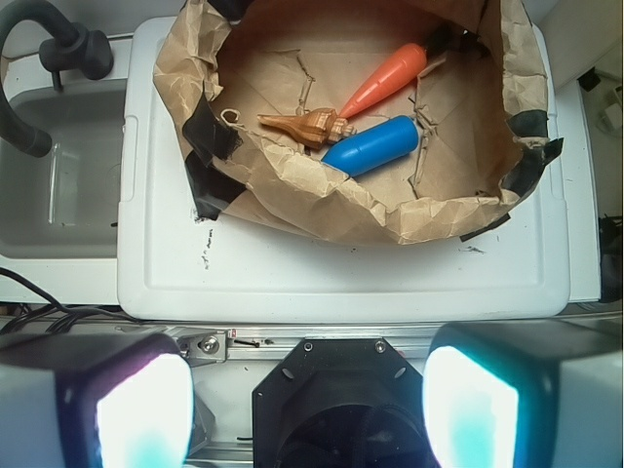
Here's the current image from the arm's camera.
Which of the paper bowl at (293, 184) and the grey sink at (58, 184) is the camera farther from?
grey sink
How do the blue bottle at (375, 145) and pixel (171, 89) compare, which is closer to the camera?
pixel (171, 89)
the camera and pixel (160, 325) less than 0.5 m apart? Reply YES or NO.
YES
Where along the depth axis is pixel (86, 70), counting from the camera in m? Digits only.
0.301
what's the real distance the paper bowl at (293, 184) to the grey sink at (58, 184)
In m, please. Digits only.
0.268
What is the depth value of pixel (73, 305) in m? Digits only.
0.296
